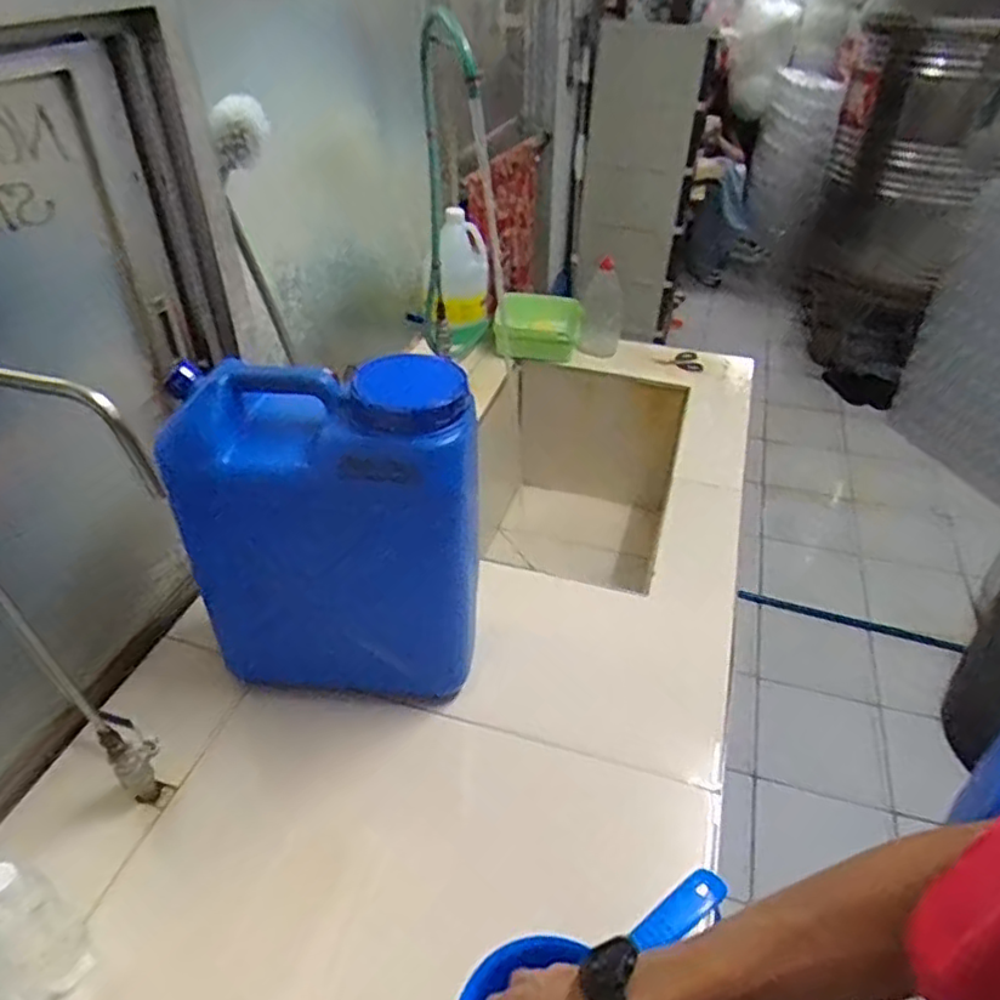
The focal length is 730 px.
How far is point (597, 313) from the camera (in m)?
1.497
